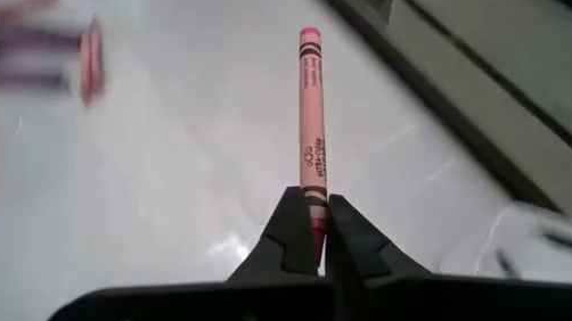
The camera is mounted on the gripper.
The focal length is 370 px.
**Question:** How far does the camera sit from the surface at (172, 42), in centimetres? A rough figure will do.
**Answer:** 38

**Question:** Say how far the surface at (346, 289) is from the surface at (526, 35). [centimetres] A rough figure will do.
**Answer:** 233

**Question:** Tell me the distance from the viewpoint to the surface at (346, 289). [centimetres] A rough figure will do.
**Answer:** 7

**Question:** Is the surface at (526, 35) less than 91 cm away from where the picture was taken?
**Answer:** no

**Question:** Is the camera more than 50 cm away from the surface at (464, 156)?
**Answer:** no

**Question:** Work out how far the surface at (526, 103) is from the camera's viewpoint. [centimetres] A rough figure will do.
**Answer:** 165

